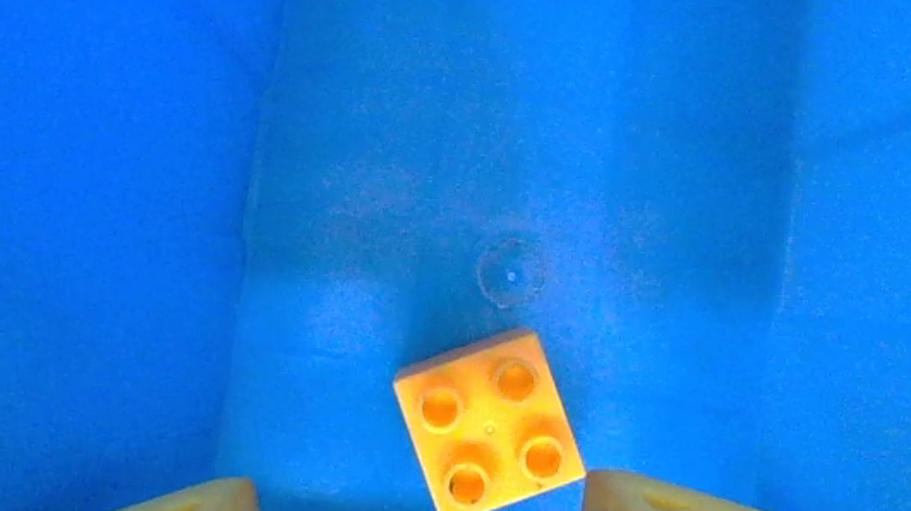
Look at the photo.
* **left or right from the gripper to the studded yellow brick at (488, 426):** right
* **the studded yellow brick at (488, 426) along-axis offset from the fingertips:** 3.7 cm
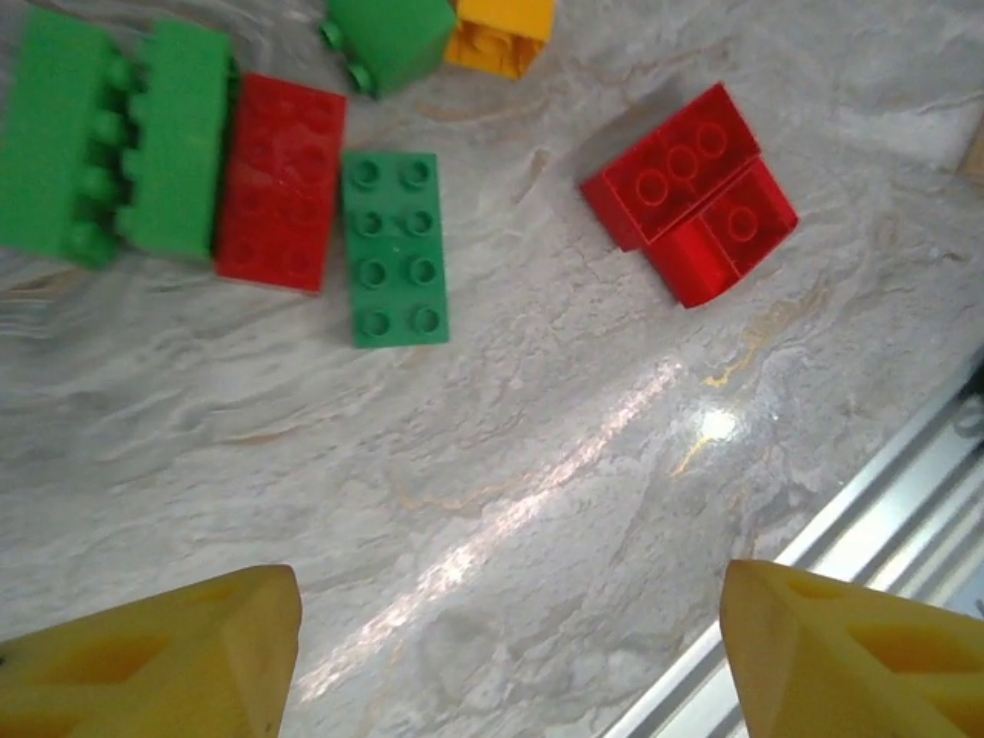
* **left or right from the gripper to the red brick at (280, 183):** left
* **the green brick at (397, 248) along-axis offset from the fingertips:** 12.7 cm
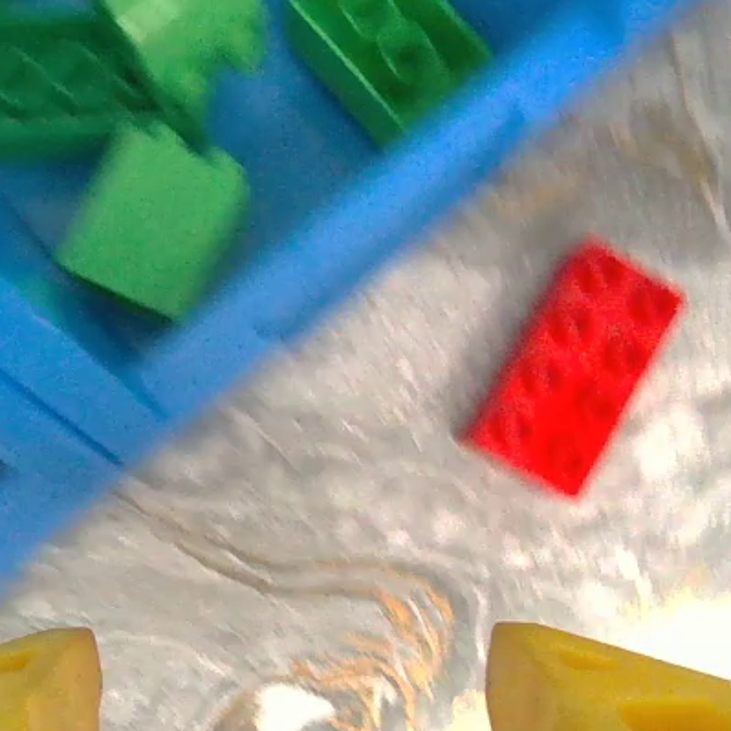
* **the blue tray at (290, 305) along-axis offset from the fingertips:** 7.7 cm
